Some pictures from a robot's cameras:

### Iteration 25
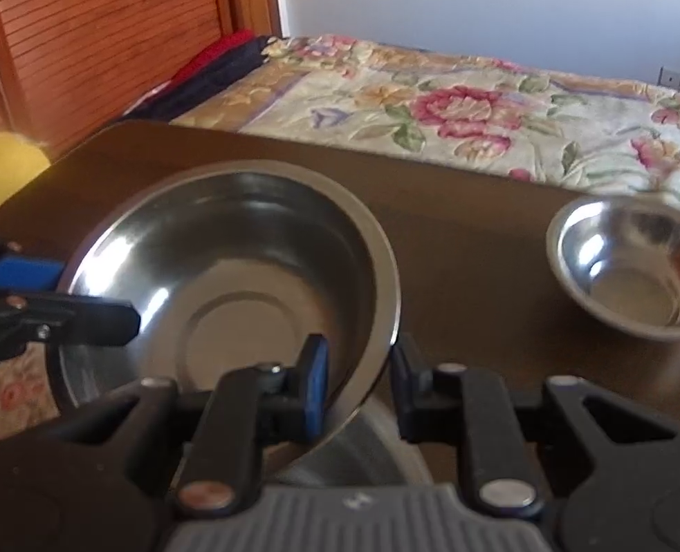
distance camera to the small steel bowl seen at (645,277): 12 in

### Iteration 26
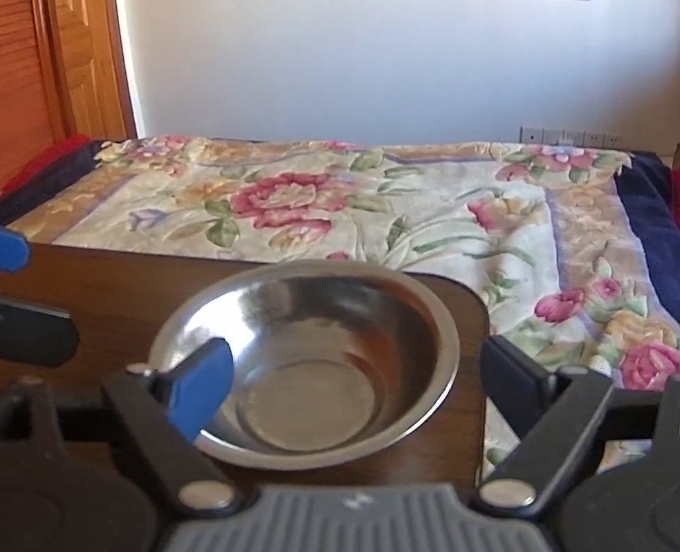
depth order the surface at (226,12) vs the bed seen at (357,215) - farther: the surface at (226,12)
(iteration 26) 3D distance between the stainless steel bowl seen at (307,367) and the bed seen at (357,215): 32 in

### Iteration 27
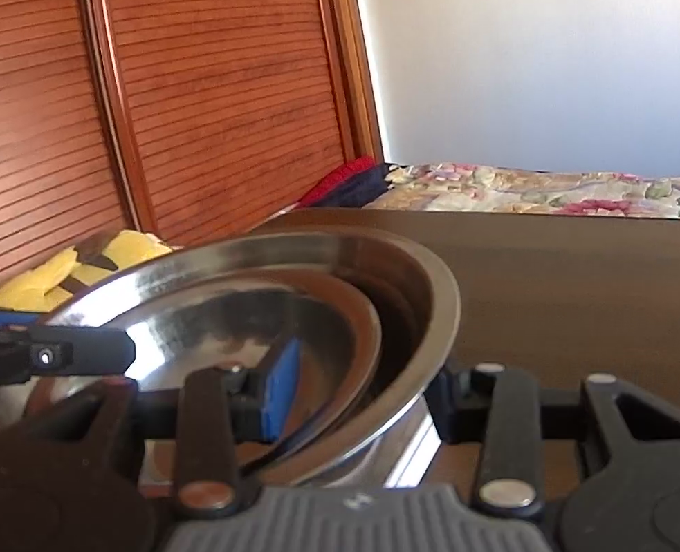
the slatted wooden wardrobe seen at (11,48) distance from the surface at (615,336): 38 in
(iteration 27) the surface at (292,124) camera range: 49 in
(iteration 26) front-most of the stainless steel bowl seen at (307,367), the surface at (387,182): the stainless steel bowl seen at (307,367)
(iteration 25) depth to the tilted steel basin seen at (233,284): 7 in
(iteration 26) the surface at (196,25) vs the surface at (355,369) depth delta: 69 in
